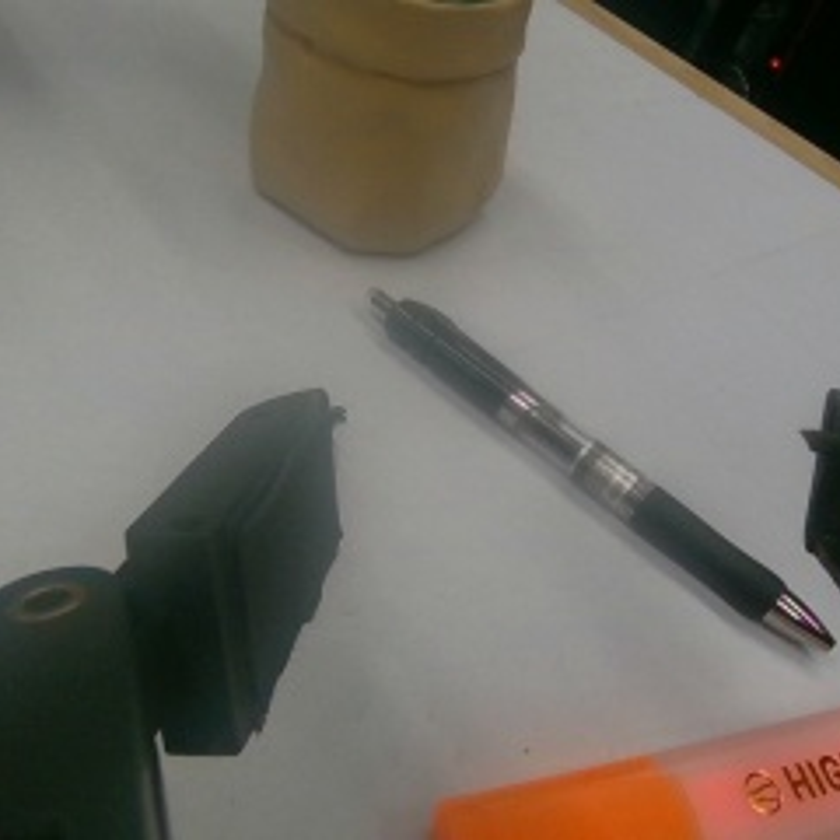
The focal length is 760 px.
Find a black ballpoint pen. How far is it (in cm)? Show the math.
Location: (596, 474)
Opposite edges: (372, 292), (826, 649)
Apparent span = √((826 − 372)² + (649 − 292)²) = 578 px
True span ≈ 14.8 cm
Depth = focal length × true span / apparent span = 760 × 14.8 / 578 = 19.5 cm
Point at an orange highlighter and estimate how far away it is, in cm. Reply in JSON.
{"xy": [701, 782], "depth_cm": 13.4}
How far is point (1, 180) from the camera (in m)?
0.214
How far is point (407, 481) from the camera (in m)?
0.181
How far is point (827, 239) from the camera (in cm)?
34.8
